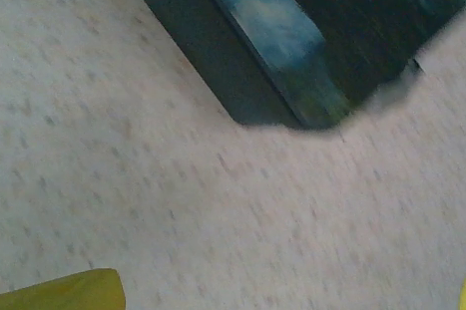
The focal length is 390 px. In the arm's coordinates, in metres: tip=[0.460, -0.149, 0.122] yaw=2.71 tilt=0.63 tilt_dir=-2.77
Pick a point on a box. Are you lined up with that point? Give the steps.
Box: at (334, 0)
Going straight down, the gripper lands at: (190, 213)
Offset right in the picture ≈ 0.033 m
Offset up in the picture ≈ 0.084 m
Picture right, in the arm's axes = (cos(yaw), sin(yaw)) = (cos(2.71), sin(2.71)) = (-0.908, 0.418)
Picture up, in the arm's axes = (-sin(yaw), cos(yaw)) = (-0.418, -0.908)
Move = offset right × picture right + offset up × picture up = 0.033 × (-0.908, 0.418) + 0.084 × (-0.418, -0.908) = (-0.065, -0.062) m
Goal = tip + move = (0.460, -0.149) + (-0.065, -0.062) = (0.395, -0.211) m
Distance to move = √((-0.065)² + (-0.062)²) = 0.090 m
Lined up (within 0.02 m)? 0.090 ≥ 0.02, so no
